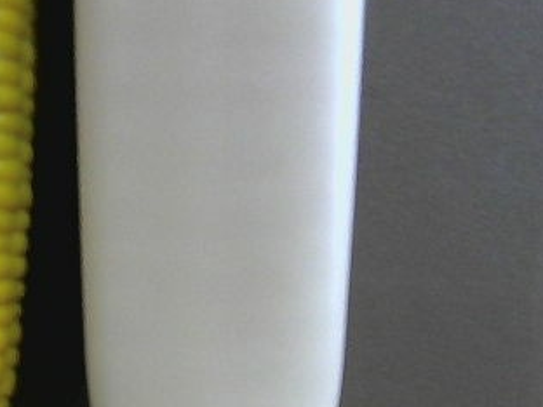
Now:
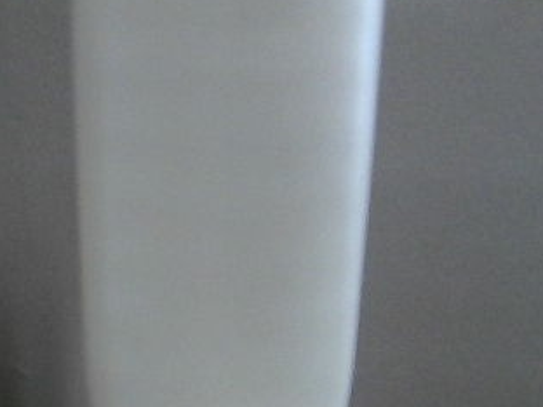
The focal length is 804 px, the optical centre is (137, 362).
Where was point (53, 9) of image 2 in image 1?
out of view
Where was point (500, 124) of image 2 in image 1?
out of view
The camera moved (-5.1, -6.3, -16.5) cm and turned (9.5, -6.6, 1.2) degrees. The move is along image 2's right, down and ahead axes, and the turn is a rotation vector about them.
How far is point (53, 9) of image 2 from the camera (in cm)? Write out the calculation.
In image 1: out of view, so can't triangulate
Depth by eye ≈ 32.5 cm
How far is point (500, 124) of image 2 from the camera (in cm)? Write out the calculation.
In image 1: out of view, so can't triangulate
Depth by eye ≈ 32.5 cm
